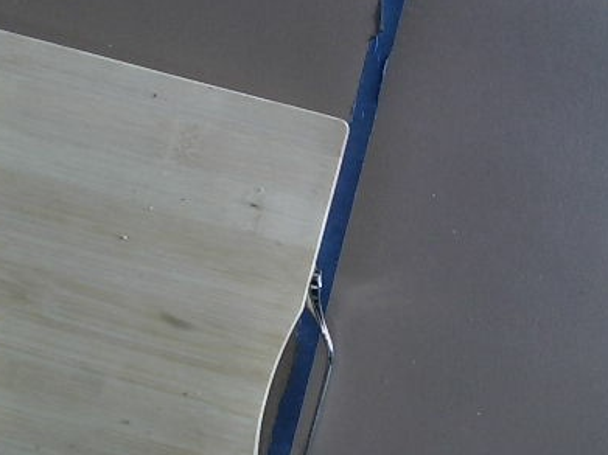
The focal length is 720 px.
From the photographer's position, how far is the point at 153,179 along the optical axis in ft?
0.992

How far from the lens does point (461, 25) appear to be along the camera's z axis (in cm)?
30.2

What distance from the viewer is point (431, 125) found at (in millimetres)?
306

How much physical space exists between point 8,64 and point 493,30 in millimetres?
206

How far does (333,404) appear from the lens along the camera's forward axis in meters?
0.317

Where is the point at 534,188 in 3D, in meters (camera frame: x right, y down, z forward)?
(0.098, -0.017, 0.307)

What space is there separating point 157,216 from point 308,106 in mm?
80

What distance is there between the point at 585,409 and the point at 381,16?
0.626 ft

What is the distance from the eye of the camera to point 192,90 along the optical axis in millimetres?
300

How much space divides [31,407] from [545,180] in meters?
0.240

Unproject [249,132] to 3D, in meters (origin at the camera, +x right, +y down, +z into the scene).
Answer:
(-0.023, -0.040, 0.300)

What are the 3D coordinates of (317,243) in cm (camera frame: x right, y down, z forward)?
(0.6, 0.6, 30.2)

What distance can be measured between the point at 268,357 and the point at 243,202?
67mm

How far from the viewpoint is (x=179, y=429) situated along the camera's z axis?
0.310m

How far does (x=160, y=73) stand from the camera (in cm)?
30.0

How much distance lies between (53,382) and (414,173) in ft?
0.585

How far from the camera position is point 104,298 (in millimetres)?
307

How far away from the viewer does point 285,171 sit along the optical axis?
0.301 m
